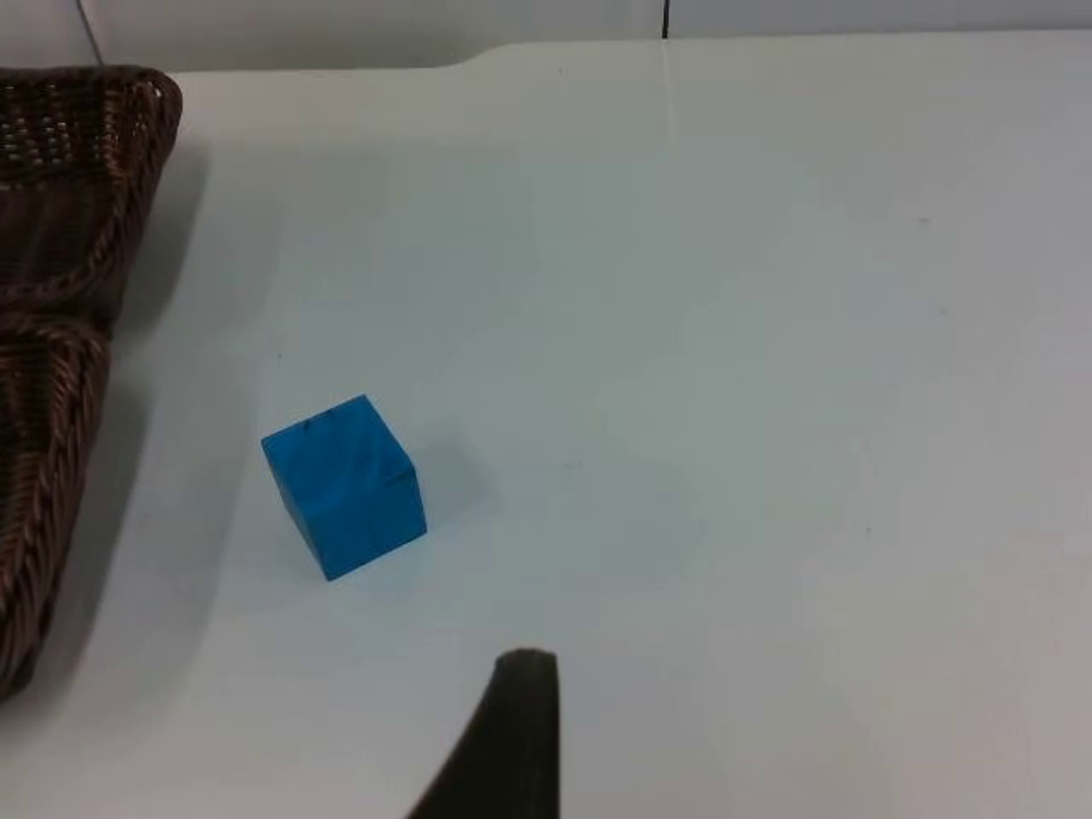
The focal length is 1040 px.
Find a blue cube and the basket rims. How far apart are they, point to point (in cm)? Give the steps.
Blue cube: pixel (343, 487), depth ≈ 42.3 cm
Basket rims: pixel (69, 224), depth ≈ 58.4 cm
Difference in the image plane ≈ 23.0 cm
Depth difference = 58.4 − 42.3 = 16.1 cm
Distance = √(difference in the image plane² + depth difference²) = √(23.0² + 16.1²) = 28.1 cm
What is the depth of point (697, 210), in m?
0.606
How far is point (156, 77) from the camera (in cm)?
58.0
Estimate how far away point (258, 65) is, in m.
0.740
